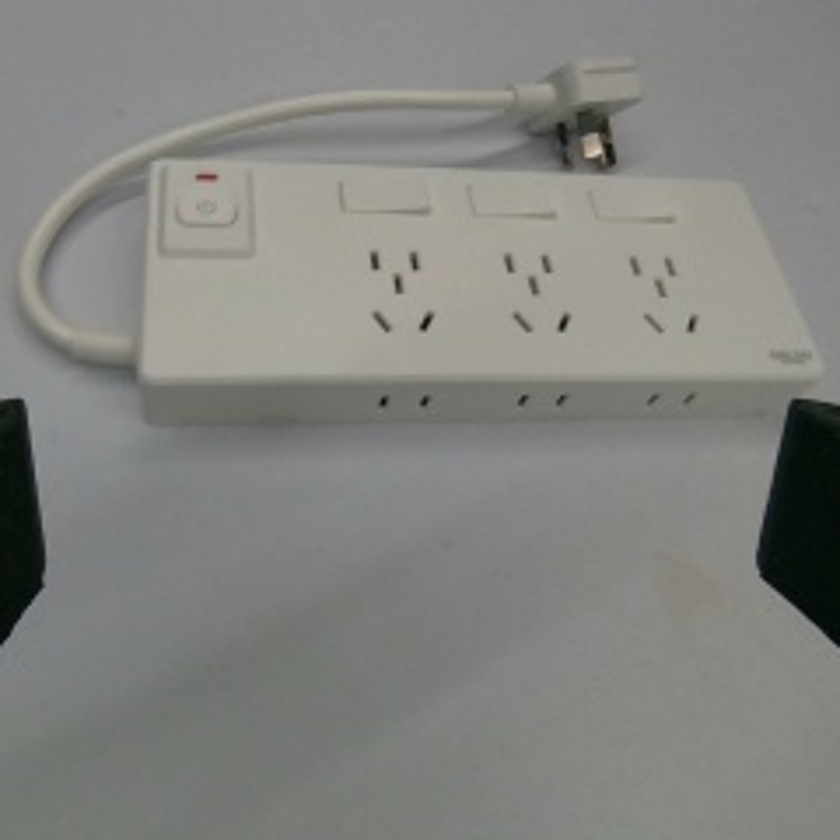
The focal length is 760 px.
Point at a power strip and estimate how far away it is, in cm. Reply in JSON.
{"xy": [414, 295], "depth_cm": 23.2}
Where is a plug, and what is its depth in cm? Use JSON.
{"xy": [568, 103], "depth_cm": 28.3}
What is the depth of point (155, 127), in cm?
28.6
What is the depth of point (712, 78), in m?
0.35
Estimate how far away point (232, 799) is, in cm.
18.4
